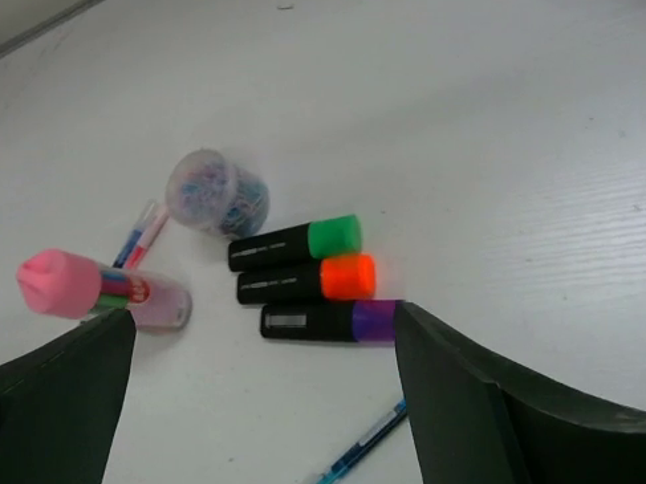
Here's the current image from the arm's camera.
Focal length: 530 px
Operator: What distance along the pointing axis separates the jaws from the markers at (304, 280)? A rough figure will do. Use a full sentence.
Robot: The remaining forward travel before the fingers are even with the markers at (304, 280) is 5 in.
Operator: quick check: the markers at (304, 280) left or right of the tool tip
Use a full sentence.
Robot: The lateral correction needed for the markers at (304, 280) is to the right.
